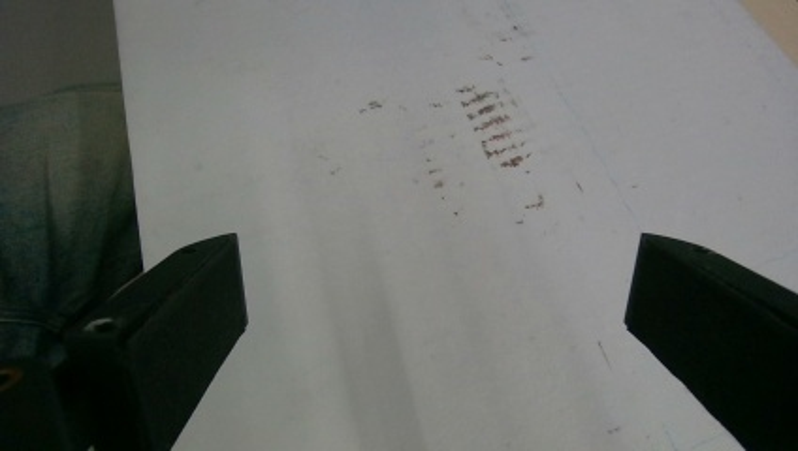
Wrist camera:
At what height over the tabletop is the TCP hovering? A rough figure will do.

About 13 cm

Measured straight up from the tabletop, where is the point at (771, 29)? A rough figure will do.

About 0 cm

